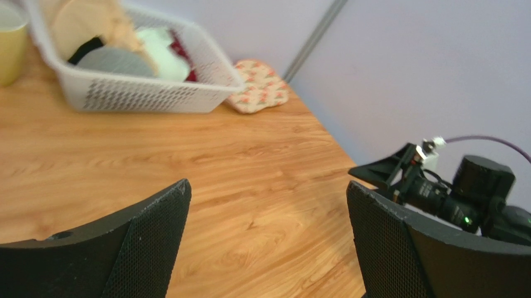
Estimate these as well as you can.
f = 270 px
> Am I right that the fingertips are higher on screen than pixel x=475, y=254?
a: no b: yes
b
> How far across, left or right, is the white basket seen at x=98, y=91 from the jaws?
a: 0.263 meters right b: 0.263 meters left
b
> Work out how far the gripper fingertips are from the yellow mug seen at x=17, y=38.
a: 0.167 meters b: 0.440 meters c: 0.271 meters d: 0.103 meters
b
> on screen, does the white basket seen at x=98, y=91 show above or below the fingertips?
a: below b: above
b
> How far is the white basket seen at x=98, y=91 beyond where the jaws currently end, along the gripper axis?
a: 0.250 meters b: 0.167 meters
a
